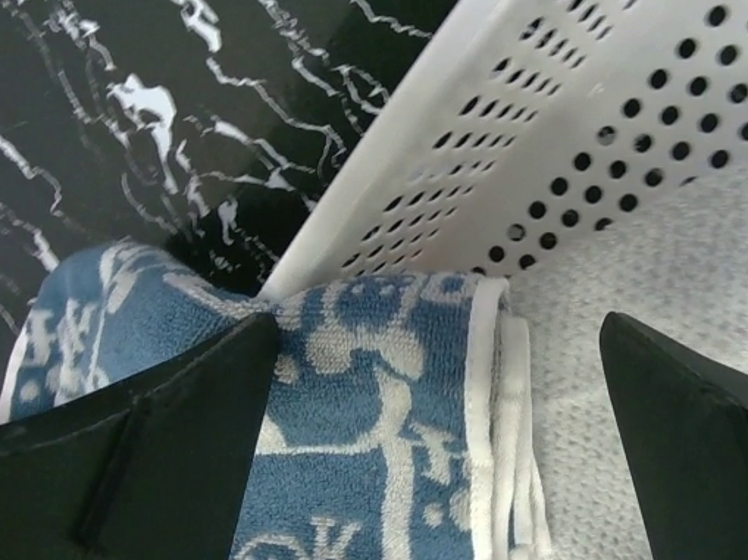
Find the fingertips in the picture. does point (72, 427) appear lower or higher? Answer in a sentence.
In the picture, point (72, 427) appears lower than the fingertips.
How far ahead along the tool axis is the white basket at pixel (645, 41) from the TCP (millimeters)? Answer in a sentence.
The approach-axis offset between the TCP and the white basket at pixel (645, 41) is 87 mm.
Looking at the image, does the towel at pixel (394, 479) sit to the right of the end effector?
No
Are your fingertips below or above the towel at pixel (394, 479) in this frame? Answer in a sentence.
The fingertips appear above the towel at pixel (394, 479) in the frame.
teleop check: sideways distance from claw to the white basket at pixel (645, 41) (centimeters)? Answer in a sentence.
For the fingers to line up with the white basket at pixel (645, 41), the hand should shift 6.6 cm right.
